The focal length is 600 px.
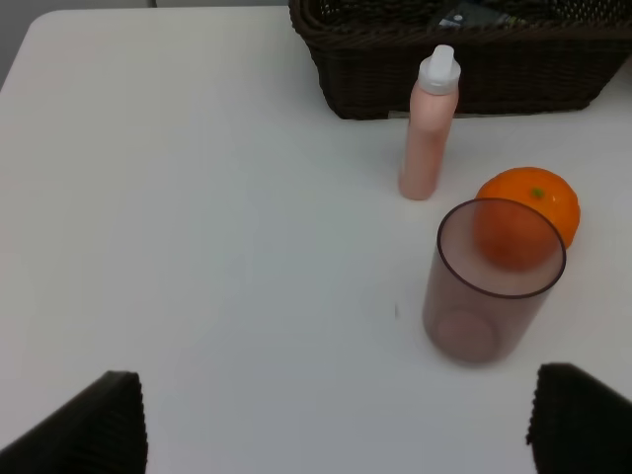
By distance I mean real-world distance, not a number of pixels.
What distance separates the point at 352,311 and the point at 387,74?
198 mm

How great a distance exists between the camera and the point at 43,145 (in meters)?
0.52

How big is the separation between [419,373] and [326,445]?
0.256 ft

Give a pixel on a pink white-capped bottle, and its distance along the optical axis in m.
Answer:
(432, 124), 0.426 m

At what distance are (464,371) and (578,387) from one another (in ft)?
1.02

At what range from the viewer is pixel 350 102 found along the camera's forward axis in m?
0.52

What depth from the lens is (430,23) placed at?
22.91 inches

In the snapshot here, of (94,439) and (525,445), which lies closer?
(94,439)

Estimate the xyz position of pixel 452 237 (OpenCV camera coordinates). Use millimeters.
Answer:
(82, 2, 358)

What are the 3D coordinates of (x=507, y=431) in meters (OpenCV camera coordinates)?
(0.120, 0.123, 0.377)

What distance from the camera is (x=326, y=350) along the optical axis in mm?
410

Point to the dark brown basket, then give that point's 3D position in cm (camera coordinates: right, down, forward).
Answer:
(553, 74), at (19.6, -13.1, 49.8)

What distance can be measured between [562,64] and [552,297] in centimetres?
19.2

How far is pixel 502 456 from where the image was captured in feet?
1.21

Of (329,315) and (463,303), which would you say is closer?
(463,303)

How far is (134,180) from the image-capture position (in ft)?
1.64

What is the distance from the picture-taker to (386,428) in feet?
1.24

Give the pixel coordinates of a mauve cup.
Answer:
[491,279]

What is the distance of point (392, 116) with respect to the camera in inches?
21.24

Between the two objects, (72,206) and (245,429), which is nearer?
(245,429)
